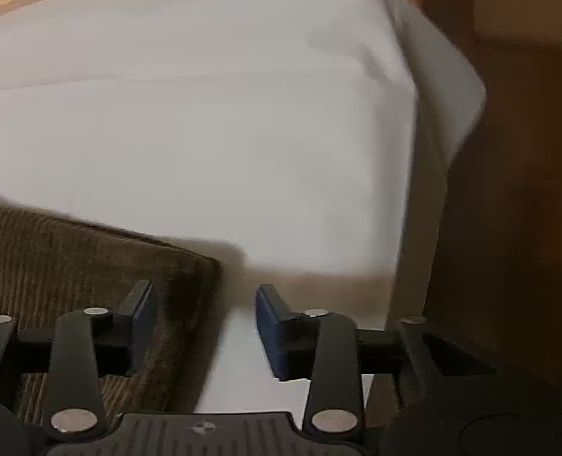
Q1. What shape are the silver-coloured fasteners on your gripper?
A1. Round

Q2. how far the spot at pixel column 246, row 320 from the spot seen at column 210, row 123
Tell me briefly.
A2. That's roughly 0.106 meters.

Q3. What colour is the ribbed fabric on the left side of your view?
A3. Dark brown

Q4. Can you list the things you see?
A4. I see a folded brown ribbed cloth on a surface with a white covering, a dark brown area to the right, and the black gripper at the bottom.

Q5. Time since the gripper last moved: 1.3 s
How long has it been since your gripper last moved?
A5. My gripper last moved 1.3 s ago.

